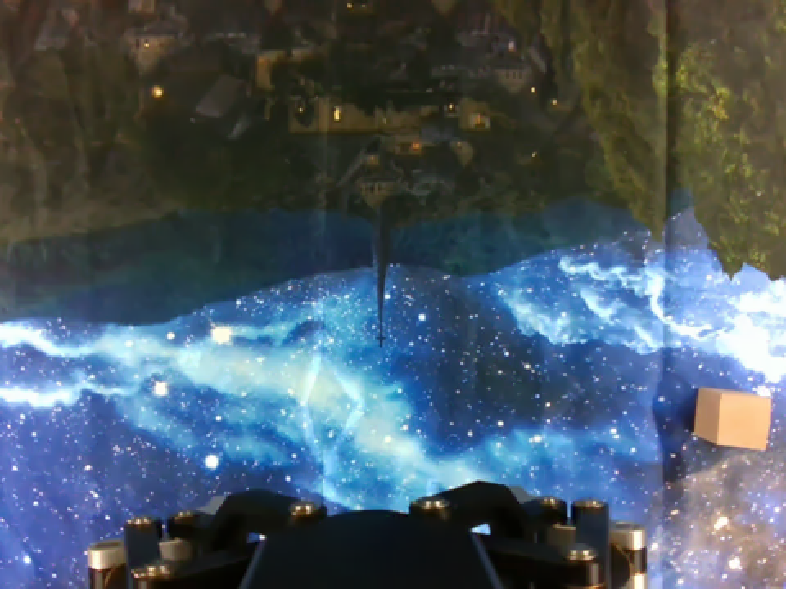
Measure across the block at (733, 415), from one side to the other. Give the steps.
True size ~ 3.1 cm
Opposite edges: (730, 445), (736, 391)
Size in the image = sqrt((736 - 730)**2 + (445 - 391)**2) = 54 px
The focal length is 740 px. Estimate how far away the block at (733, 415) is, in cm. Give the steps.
Depth = focal length * true size / size in the image = 740 * 3.1 / 54 = 42.5 cm
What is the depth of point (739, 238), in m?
0.450
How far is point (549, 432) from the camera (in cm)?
45.0
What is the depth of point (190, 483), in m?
0.447
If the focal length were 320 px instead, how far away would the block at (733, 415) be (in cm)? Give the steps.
Depth = focal length * true size / size in the image = 320 * 3.1 / 54 = 18.4 cm
